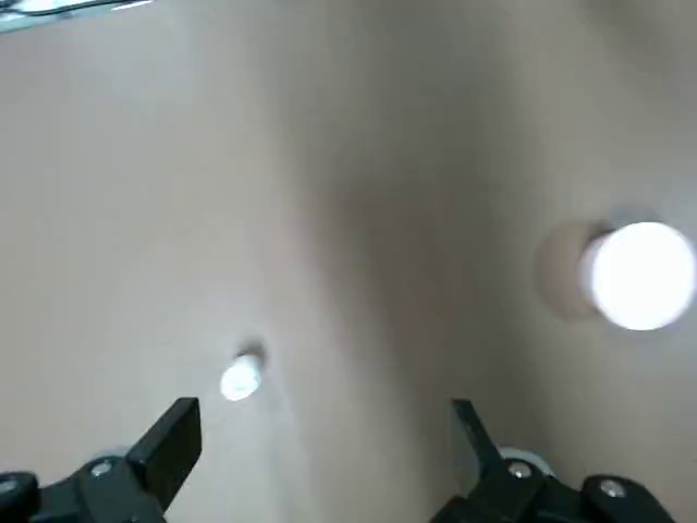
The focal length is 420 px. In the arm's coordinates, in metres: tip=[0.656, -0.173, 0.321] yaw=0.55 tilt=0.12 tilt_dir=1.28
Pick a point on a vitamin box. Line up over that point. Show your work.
Vitamin box: at (239, 379)
Going straight down, the gripper lands at: (321, 299)
Gap right in the image ≈ -0.085 m
Gap up in the image ≈ -0.076 m
Image right, in the arm's axes = (cos(yaw), sin(yaw)) = (cos(0.55), sin(0.55)) = (0.853, 0.523)
Image up, in the arm's axes = (-sin(yaw), cos(yaw)) = (-0.523, 0.853)
Move = gap right × image right + gap up × image up = -0.085 × (0.853, 0.523) + (-0.076) × (-0.523, 0.853) = (-0.033, -0.109) m
Goal = tip + move = (0.656, -0.173) + (-0.033, -0.109) = (0.623, -0.282) m
Distance to move = √((-0.033)² + (-0.109)²) = 0.114 m
Lined up before the move (within 0.02 m)? 0.114 ≥ 0.02, so no
